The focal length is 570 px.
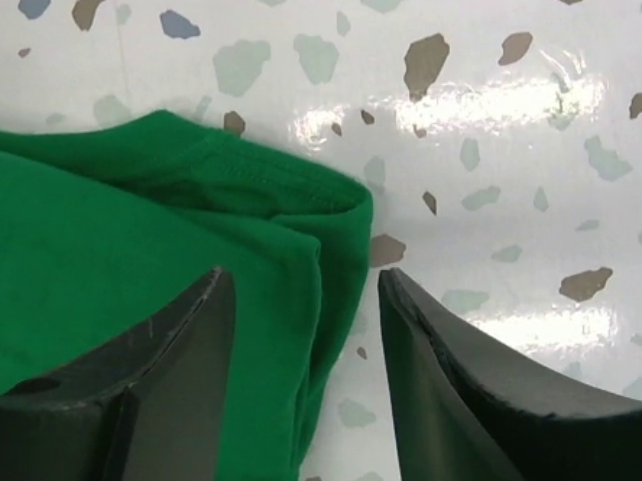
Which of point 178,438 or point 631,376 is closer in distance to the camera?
point 178,438

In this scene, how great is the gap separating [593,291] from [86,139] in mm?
198

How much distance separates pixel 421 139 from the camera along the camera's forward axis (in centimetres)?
20.8

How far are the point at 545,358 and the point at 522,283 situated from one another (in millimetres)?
31

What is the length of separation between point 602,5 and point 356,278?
0.13m

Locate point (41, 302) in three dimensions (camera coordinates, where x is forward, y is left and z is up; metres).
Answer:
(0.196, 0.098, -0.022)

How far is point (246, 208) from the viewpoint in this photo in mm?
209

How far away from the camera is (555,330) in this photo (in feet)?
0.71

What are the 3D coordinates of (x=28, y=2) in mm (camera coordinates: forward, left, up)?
(208, 112, 91)

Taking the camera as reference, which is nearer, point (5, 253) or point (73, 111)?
point (5, 253)

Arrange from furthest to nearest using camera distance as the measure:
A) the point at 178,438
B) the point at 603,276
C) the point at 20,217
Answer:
1. the point at 603,276
2. the point at 20,217
3. the point at 178,438

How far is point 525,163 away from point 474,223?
28mm

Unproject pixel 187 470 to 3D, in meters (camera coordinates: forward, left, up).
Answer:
(0.098, 0.023, -0.039)

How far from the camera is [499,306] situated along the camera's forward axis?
0.710ft

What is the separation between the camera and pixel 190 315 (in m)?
0.11

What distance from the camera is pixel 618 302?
0.700 feet

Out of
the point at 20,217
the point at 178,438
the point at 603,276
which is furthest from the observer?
the point at 603,276

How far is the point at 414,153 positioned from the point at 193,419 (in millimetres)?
138

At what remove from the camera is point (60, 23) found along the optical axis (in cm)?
20.9

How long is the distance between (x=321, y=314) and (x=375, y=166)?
0.06m

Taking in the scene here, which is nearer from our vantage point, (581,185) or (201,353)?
(201,353)

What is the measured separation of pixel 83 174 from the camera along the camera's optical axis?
8.30 inches

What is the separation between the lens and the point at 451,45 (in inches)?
7.94
